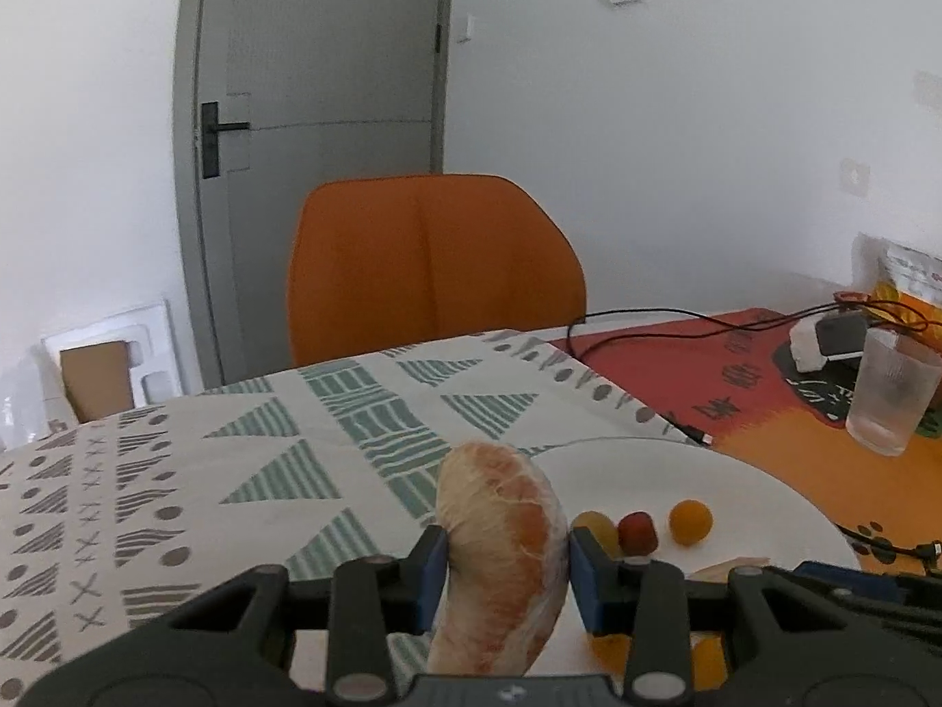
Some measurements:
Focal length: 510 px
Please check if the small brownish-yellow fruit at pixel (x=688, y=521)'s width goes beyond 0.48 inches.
yes
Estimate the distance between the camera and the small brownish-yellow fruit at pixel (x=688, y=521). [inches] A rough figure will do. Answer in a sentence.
The camera's distance to the small brownish-yellow fruit at pixel (x=688, y=521) comes out to 11 inches.
